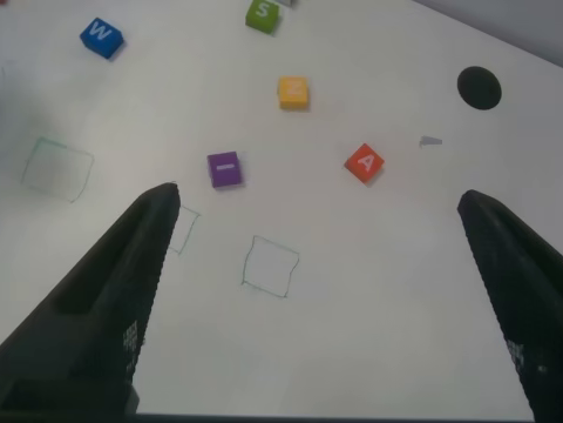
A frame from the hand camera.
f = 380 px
(1) From the viewpoint of this shot, is the point at (x=302, y=277) under 29 centimetres away?
Solution: No.
(2) From the viewpoint of this shot, is the point at (x=333, y=154) under 70 centimetres away?
Solution: Yes.
(3) From the viewpoint of this shot, is the point at (x=460, y=236) under 60 centimetres away?
Solution: Yes.
(4) From the viewpoint of this shot, is the point at (x=553, y=75) under 30 centimetres away?
Solution: No.
(5) From the viewpoint of this shot, is the point at (x=119, y=19) under 87 centimetres away?
Solution: Yes.
(6) From the viewpoint of this shot, is the point at (x=21, y=286) under 24 centimetres away?
Solution: No.
